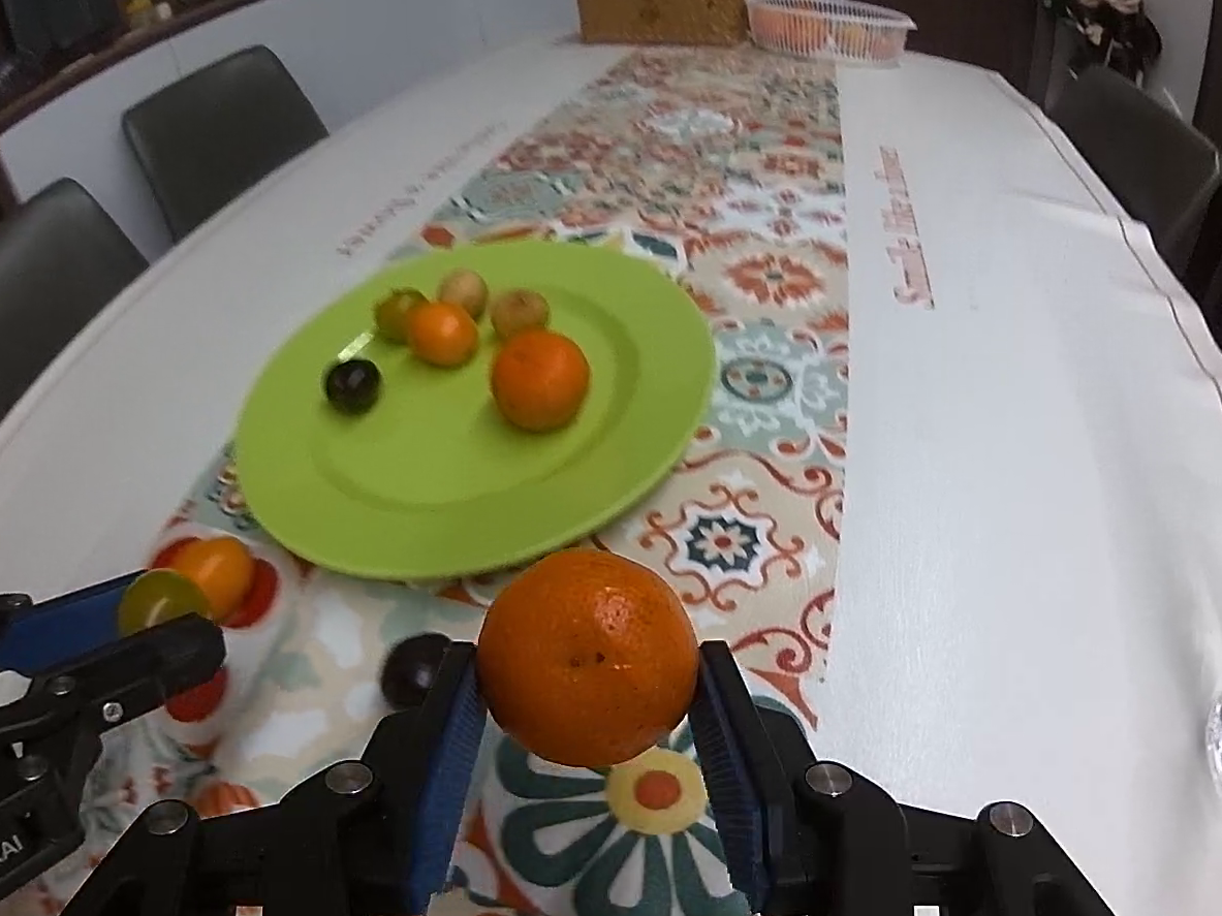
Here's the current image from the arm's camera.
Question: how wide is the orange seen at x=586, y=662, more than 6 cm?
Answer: Nope

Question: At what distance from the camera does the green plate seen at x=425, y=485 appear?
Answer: 24.9 cm

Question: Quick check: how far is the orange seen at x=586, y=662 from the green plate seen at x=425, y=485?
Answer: 16.2 cm

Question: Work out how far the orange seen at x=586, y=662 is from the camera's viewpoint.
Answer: 10.3 cm

